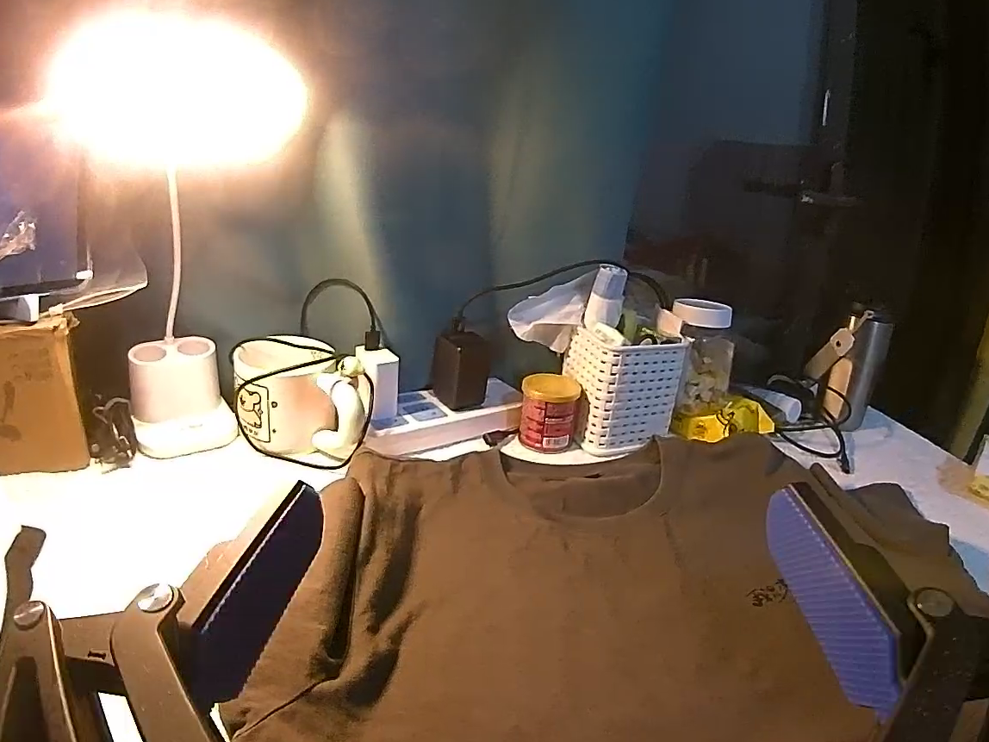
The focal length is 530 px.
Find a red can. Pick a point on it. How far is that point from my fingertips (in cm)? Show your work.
Where the fingertips would meet: at (546, 476), depth ~ 13.1 cm
Red can: at (550, 413), depth ~ 49.1 cm
Forward = object depth - fingertip depth = 49.1 - 13.1 = 36.0 cm
Right of the fingertips ~ 0.4 cm
Down from the fingertips ~ 3.6 cm
Distance = sqrt(forward**2 + right**2 + down**2) = sqrt(36.0**2 + 0.4**2 + 3.6**2) = 36.2 cm
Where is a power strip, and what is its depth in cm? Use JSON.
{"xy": [447, 426], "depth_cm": 48.2}
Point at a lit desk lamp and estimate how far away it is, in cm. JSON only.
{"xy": [176, 102], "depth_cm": 31.1}
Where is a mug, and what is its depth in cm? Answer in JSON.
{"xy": [292, 395], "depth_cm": 40.3}
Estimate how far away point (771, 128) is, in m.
0.662
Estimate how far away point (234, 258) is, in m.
0.410
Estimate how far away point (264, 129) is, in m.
0.355
